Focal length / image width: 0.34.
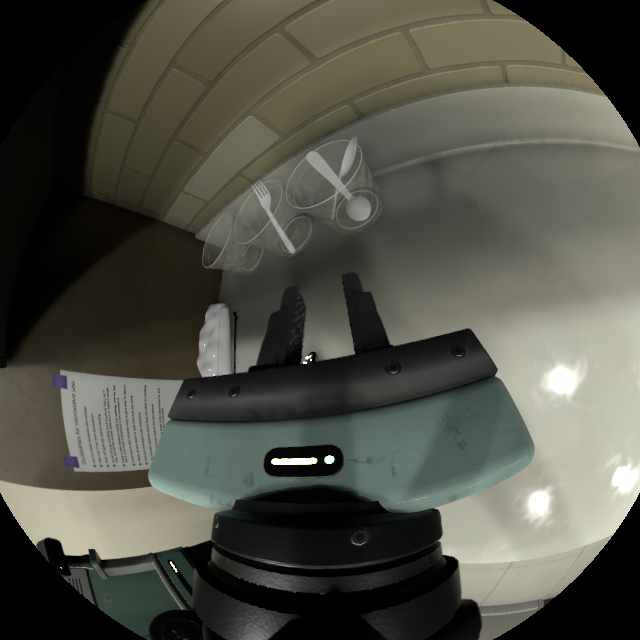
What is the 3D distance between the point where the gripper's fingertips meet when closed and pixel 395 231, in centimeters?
18.7

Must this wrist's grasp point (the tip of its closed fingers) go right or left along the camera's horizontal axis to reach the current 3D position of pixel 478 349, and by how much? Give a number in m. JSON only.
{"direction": "right", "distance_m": 0.045}

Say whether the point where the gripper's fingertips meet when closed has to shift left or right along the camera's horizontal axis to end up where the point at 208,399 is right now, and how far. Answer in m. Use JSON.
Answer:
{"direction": "left", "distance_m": 0.041}

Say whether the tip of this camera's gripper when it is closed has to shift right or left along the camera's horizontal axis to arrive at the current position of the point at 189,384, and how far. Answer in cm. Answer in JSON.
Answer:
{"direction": "left", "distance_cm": 5.4}

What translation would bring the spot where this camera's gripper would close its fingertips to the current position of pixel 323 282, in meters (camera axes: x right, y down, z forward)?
(0.003, -0.038, 0.181)

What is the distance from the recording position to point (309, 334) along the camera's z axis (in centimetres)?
33.3

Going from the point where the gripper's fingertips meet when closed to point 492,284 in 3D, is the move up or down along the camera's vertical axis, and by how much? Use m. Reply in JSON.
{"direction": "up", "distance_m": 0.020}

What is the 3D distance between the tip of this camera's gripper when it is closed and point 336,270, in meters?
0.180

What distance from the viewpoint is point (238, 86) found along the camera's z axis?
0.144m

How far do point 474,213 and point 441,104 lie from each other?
0.511ft

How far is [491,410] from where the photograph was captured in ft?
0.123

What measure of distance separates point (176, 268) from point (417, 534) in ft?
1.870

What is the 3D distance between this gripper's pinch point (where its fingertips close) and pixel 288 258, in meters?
0.264

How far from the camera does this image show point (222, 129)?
0.683ft

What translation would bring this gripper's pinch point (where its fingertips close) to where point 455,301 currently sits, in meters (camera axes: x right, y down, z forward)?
(0.151, -0.001, 0.064)

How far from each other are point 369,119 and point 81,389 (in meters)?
0.657

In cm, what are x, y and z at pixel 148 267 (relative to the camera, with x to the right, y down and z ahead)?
(-38.3, -11.7, 37.6)

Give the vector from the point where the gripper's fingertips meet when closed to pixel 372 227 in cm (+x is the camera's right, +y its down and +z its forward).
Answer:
(7.4, -11.5, 14.3)

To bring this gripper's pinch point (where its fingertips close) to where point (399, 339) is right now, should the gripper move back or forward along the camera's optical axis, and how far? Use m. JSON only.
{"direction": "forward", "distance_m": 0.099}

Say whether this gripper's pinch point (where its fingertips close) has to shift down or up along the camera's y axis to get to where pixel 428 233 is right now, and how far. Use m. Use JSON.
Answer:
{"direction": "up", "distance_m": 0.092}
